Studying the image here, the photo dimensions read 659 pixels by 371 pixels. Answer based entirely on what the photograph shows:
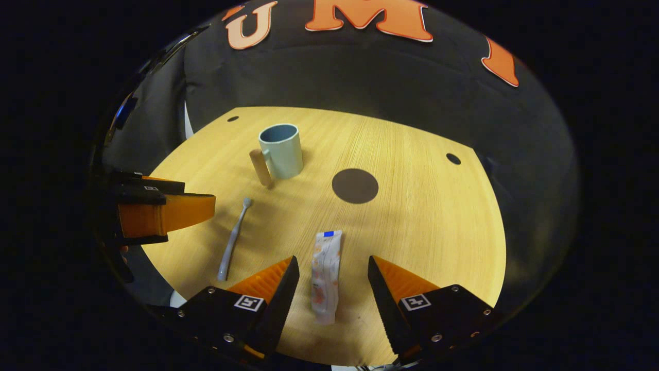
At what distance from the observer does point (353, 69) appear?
0.36 m

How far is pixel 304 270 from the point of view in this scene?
19.4 cm

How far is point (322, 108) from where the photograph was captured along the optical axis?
0.53m

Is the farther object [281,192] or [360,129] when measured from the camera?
[360,129]

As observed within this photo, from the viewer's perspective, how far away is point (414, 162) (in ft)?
1.14

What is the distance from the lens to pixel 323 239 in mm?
221

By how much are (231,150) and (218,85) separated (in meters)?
0.52

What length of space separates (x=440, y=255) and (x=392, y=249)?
9.1 centimetres

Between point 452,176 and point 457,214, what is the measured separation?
122mm

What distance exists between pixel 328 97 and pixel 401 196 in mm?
446

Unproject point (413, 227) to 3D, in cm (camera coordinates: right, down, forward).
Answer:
(13.5, 6.9, 23.7)

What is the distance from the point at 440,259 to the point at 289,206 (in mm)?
269

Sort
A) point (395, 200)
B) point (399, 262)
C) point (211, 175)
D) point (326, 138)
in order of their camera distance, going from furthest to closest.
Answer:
point (326, 138) > point (211, 175) > point (395, 200) > point (399, 262)

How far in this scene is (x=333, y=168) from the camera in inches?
12.82

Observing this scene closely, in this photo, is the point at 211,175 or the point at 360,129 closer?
the point at 211,175

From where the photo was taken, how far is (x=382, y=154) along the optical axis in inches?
14.20

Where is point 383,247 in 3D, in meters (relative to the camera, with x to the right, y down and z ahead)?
(0.076, 0.094, 0.217)

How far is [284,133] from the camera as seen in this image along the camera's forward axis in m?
0.29

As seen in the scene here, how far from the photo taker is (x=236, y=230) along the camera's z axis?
227 millimetres

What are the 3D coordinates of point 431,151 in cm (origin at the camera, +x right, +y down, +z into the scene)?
(28.1, -12.0, 38.5)

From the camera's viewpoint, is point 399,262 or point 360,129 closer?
point 399,262

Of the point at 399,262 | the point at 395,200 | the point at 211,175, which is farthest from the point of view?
the point at 211,175

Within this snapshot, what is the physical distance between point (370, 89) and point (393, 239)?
1.552 feet
